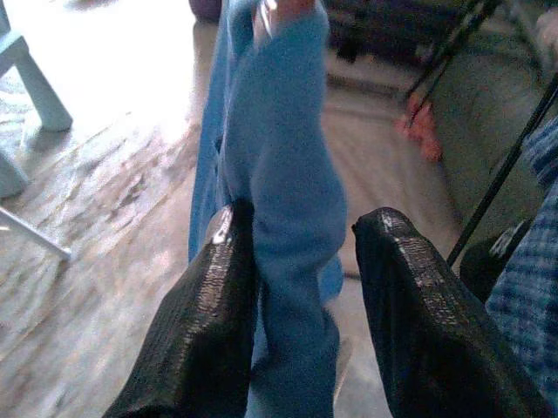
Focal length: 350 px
Query: From where this photo was taken, how far away is the point at <442, 285>?
1) 6.3 centimeters 2) 12.1 centimeters
Result: 1)
Query: From where this photo was taken, how far away is the blue cloth located at <288, 173>?
1) 3.6 centimeters 2) 13.8 centimeters 3) 1.8 centimeters 4) 7.0 centimeters
Result: 4)
Query: From where this photo was taken, how far away is the point at <319, 401>?
1) 34.4 centimeters 2) 3.8 centimeters 3) 16.5 centimeters 4) 7.9 centimeters
Result: 4)
